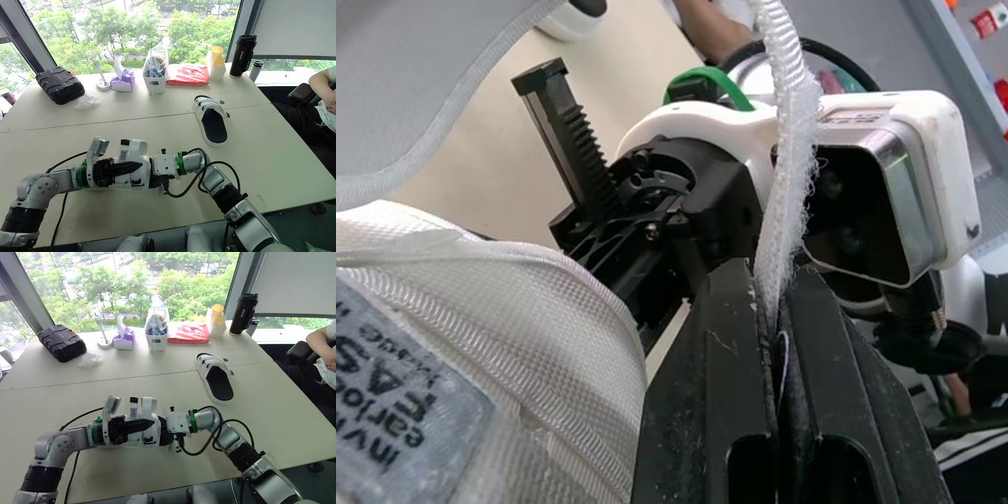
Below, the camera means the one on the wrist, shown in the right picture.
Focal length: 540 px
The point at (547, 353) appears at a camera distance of 0.096 m.
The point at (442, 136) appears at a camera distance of 0.110 m.
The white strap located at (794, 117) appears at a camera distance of 0.079 m.
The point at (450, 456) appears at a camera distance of 0.072 m.
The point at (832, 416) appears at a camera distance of 0.060 m.
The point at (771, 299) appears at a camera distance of 0.083 m.
